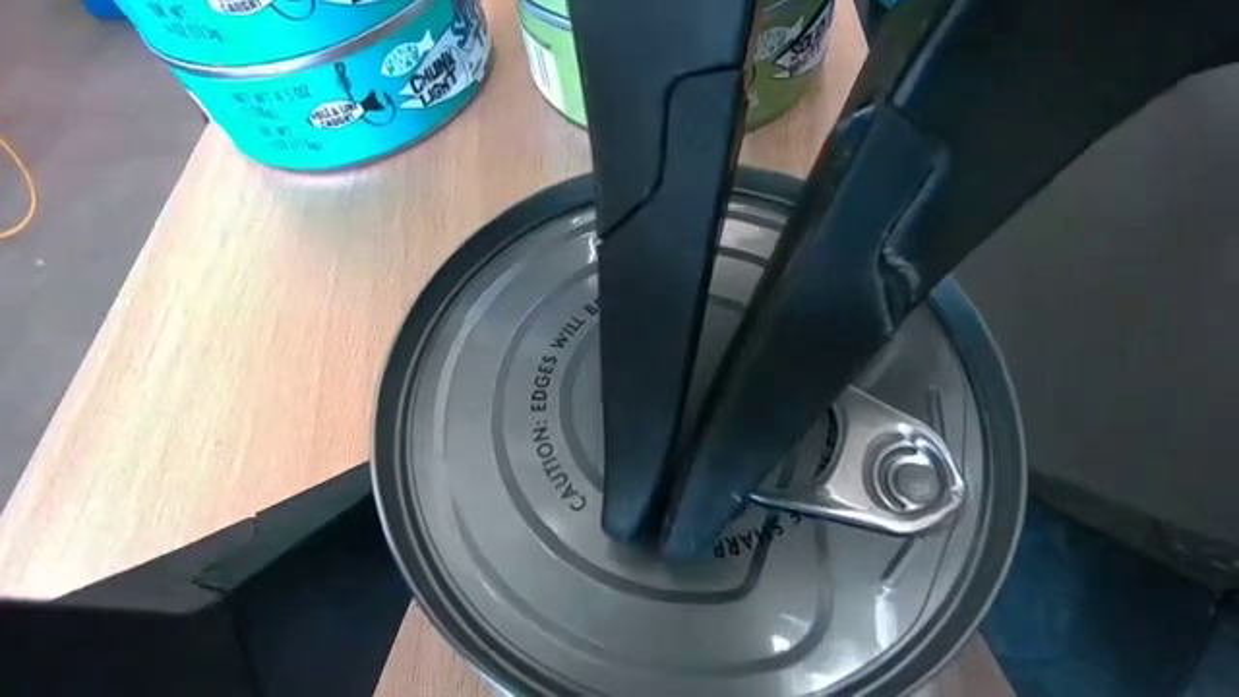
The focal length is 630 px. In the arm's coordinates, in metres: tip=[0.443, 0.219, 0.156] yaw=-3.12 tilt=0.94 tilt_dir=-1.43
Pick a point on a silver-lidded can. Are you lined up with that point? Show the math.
Silver-lidded can: pixel (486, 390)
Spot straight below the gripper: (683, 463)
Error right in the picture ~ -0.028 m
Error up in the picture ~ 0.005 m
Picture right, in the arm's axes = (cos(yaw), sin(yaw)) = (cos(-3.12), sin(-3.12)) = (-1.000, -0.022)
Picture up, in the arm's axes = (-sin(yaw), cos(yaw)) = (0.022, -1.000)
Move = error right * picture right + error up * picture up = -0.028 * (-1.000, -0.022) + 0.005 * (0.022, -1.000) = (0.028, -0.004) m
Target = tip + move = (0.443, 0.219) + (0.028, -0.004) = (0.471, 0.215) m
Distance to move = sqrt(0.028**2 + (-0.004)**2) = 0.028 m
Lined up (within 0.02 m)? 0.028 >= 0.02, so no
